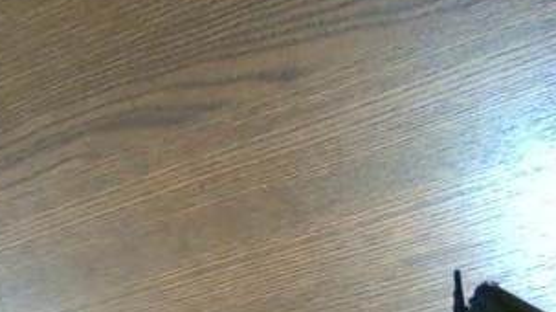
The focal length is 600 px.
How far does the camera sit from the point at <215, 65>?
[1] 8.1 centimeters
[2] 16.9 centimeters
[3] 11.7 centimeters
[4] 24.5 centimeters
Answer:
[4]
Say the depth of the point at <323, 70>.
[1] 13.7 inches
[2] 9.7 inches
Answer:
[2]
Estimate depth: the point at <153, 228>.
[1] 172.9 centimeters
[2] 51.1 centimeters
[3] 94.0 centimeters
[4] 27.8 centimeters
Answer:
[4]
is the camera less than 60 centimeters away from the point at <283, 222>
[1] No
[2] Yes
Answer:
[2]
